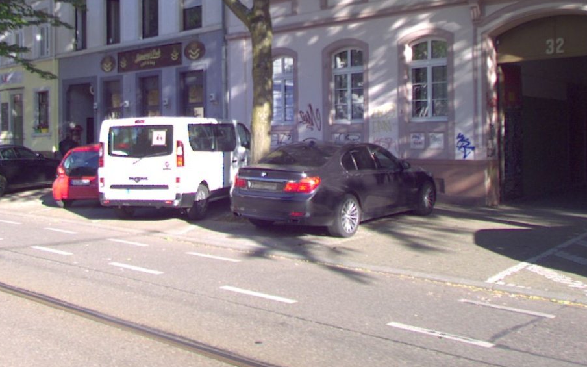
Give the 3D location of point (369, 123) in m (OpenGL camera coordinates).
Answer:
(1.83, 1.44, -16.07)

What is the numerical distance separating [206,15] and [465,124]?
888cm

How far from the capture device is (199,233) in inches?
445

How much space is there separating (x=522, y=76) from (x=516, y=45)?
5.00 feet

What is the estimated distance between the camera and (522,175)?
51.6 ft

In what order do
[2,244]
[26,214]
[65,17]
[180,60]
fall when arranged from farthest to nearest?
[65,17], [180,60], [26,214], [2,244]

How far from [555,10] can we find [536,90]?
144 inches

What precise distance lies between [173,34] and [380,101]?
7956 millimetres

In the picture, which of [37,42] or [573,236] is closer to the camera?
[573,236]

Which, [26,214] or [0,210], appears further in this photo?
[0,210]

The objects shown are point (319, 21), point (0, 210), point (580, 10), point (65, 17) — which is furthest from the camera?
point (65, 17)

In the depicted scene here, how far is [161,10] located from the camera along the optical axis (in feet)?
82.9

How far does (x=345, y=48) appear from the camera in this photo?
53.7 ft

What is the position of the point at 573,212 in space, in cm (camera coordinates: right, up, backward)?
(560, -53, -1366)

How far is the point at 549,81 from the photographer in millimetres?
17384

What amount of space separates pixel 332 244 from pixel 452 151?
5.60 m

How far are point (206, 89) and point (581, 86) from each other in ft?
36.3

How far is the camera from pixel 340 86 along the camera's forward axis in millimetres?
17285

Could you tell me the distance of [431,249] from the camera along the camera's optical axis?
971 cm

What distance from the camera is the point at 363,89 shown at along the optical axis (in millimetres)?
16952

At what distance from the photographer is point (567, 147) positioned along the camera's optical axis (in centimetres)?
1864

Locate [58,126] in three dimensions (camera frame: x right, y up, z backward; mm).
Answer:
(-9350, 2193, -24928)

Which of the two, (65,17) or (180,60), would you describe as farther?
(65,17)
